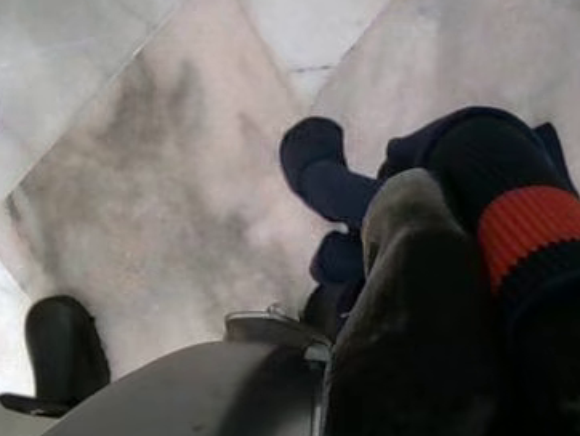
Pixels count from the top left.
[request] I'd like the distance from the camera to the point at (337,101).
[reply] 64.6cm
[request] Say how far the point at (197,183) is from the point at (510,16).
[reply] 35.3cm
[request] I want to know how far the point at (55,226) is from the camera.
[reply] 68.8cm
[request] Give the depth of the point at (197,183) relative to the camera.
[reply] 66.5cm
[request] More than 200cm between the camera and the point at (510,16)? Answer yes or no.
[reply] no
